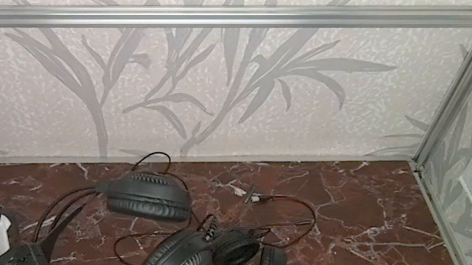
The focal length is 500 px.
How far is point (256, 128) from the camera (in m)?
1.214
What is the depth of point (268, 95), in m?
1.144
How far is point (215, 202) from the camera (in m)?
1.160
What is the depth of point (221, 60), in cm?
107.3
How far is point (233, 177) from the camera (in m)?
1.212
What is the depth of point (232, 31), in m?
1.016
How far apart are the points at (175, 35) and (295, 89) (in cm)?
30.9
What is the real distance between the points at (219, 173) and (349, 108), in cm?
34.1
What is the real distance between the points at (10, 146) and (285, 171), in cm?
69.0
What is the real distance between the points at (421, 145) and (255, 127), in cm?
42.4
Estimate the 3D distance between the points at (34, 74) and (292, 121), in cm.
61.3
